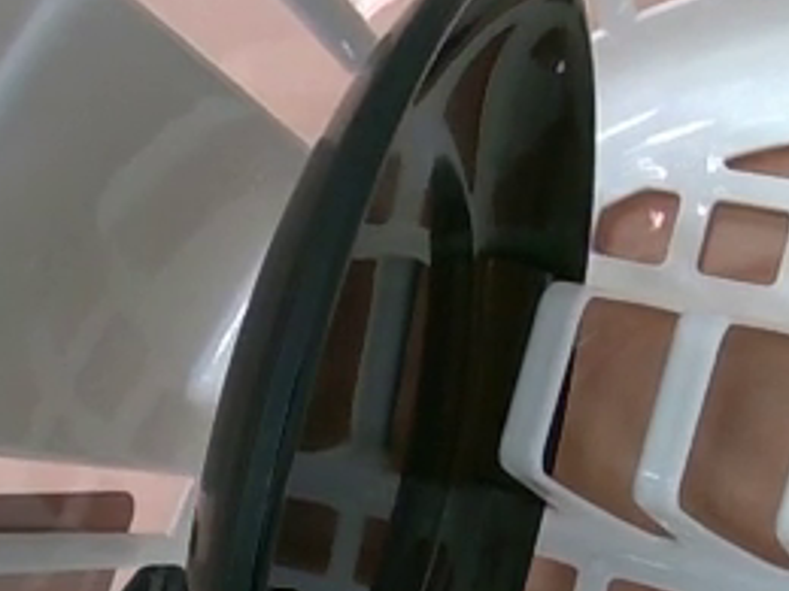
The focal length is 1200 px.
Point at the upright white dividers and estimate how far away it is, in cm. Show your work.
Pixel: (547, 386)
Opposite edges: (533, 490), (551, 282)
Size in pixels = sqrt((551 - 533)**2 + (490 - 282)**2) = 209 px
Real size ~ 3.7 cm
Depth = focal length * real size / size in pixels = 1200 * 3.7 / 209 = 21.2 cm
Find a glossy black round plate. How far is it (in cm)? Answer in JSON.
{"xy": [420, 401], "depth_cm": 17.7}
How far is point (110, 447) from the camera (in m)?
0.23
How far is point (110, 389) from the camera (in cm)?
22.4
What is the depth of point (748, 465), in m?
0.23
